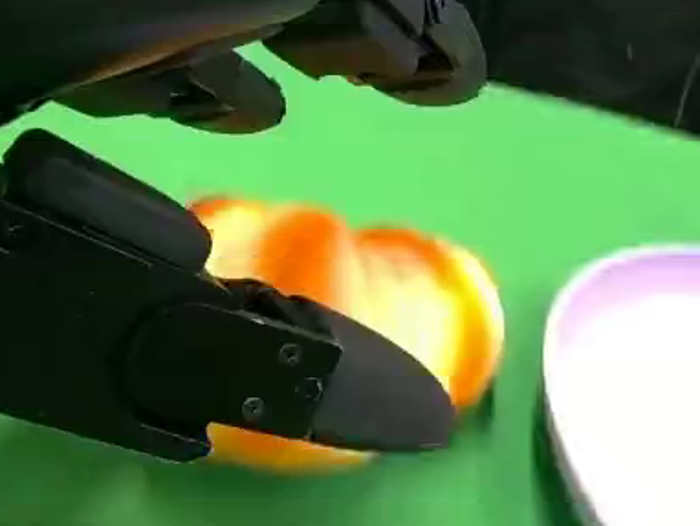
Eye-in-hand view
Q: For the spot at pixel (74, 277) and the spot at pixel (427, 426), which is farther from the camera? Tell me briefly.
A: Probably the spot at pixel (427, 426).
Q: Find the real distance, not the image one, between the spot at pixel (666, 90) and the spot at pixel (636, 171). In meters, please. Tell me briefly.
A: Around 0.44 meters, point to point.
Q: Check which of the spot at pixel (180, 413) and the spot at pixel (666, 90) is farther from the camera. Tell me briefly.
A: My answer is the spot at pixel (666, 90).
